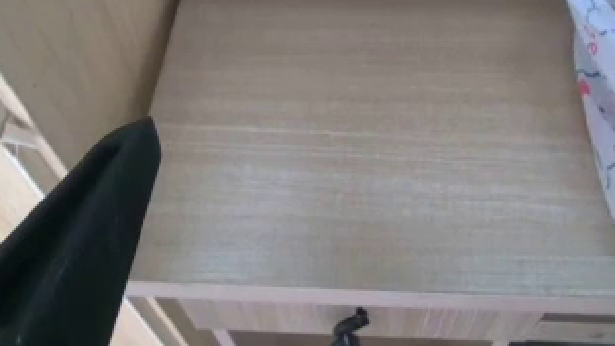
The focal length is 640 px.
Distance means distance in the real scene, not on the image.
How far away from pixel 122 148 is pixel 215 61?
43.3cm

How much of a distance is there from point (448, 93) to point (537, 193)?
0.11 m

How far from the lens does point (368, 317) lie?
1.533 feet

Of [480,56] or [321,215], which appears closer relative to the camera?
[321,215]

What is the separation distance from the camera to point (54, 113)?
1.373 ft

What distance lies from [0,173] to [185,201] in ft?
0.39

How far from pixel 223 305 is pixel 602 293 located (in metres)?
0.27

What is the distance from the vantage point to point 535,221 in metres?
0.45

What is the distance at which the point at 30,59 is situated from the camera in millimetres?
385

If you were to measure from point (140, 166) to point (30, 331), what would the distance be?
0.04 metres

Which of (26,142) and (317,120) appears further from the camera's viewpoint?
(317,120)

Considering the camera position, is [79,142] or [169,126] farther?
[169,126]

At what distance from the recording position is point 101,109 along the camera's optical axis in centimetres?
47.9

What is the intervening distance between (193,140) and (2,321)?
1.361 ft

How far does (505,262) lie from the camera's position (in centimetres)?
43.1

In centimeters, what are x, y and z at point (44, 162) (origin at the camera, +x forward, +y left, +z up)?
(42.7, 16.7, 0.7)

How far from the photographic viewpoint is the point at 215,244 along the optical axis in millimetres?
452

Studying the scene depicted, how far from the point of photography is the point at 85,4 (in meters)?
0.44

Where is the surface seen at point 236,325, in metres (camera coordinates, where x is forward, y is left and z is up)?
(0.550, 0.059, -0.127)

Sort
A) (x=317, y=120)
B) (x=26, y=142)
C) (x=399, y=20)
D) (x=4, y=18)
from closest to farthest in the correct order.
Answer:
(x=4, y=18), (x=26, y=142), (x=317, y=120), (x=399, y=20)

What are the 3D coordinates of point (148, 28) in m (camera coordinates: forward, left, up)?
(0.546, 0.131, 0.118)

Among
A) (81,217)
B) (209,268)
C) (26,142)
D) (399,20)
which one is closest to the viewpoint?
(81,217)

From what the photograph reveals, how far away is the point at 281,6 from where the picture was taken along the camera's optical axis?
1.870 feet
